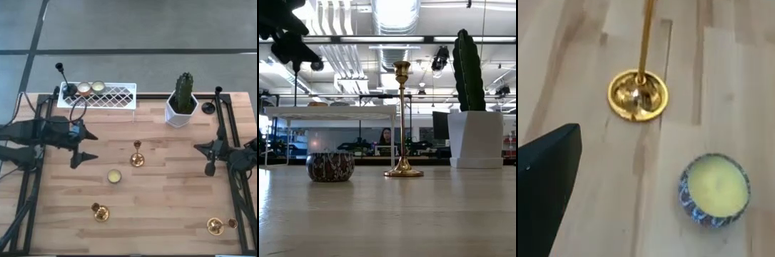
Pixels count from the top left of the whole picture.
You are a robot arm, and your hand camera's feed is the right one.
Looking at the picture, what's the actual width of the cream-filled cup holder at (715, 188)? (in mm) A grasp on the cream-filled cup holder at (715, 188) requires a jaw opening of about 65 mm.
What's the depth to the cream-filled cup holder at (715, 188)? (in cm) From the lens, the cream-filled cup holder at (715, 188) is about 28.9 cm away.
